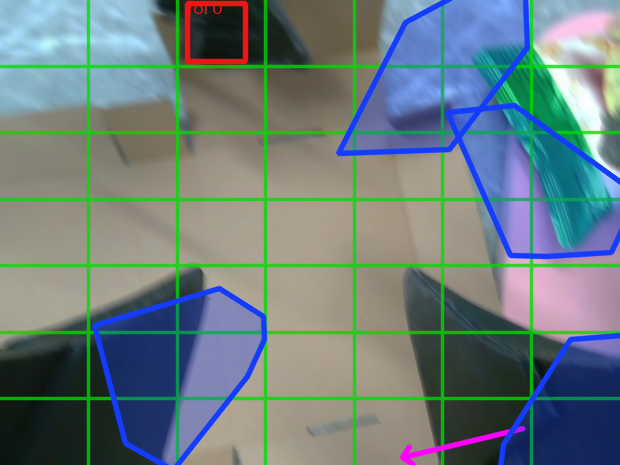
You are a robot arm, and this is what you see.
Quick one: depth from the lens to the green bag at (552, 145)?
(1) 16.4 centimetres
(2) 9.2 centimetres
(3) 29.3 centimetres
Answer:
(3) 29.3 centimetres
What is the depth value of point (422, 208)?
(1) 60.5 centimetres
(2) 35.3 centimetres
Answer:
(2) 35.3 centimetres
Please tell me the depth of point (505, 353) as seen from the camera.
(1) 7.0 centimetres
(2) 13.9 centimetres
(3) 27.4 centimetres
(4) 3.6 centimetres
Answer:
(1) 7.0 centimetres
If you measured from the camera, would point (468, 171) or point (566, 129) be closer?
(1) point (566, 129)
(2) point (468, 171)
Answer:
(1) point (566, 129)
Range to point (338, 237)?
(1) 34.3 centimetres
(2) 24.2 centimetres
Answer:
(1) 34.3 centimetres
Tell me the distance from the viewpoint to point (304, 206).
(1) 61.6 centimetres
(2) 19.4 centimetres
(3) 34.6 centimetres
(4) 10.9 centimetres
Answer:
(3) 34.6 centimetres
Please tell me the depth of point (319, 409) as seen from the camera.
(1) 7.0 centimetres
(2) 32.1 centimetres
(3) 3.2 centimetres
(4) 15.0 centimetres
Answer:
(2) 32.1 centimetres
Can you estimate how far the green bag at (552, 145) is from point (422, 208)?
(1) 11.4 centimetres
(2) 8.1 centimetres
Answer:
(1) 11.4 centimetres
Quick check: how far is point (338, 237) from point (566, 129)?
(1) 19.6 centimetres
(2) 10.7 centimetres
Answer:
(1) 19.6 centimetres
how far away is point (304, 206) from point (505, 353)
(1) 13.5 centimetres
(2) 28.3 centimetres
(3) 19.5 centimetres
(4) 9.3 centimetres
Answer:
(2) 28.3 centimetres
